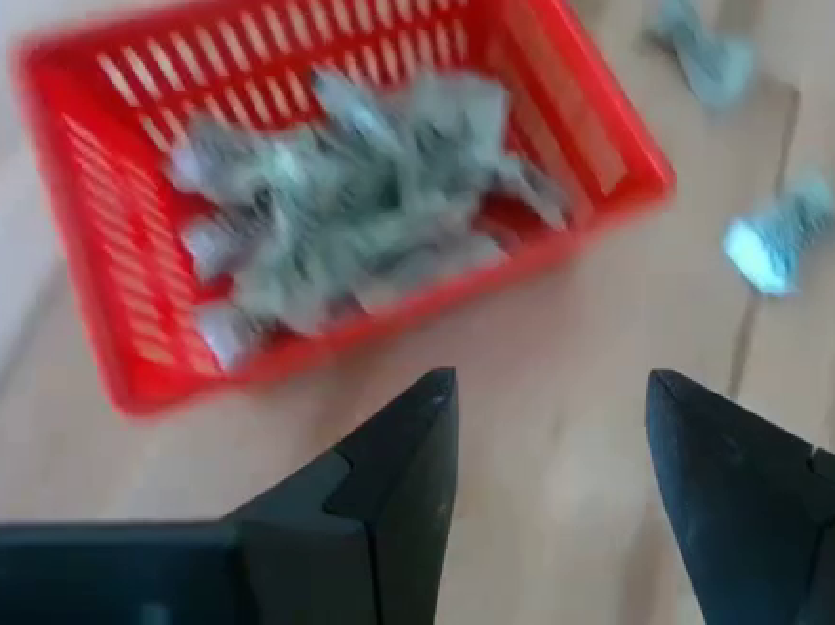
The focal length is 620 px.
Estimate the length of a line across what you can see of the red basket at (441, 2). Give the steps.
Actual span ≈ 15.0 cm
Edges: (61, 233), (612, 79)
Span in pixels = √((612 - 61)² + (233 - 79)²) = 572 px
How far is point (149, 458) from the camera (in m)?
0.187
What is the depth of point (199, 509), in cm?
18.4
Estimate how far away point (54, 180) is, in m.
0.153
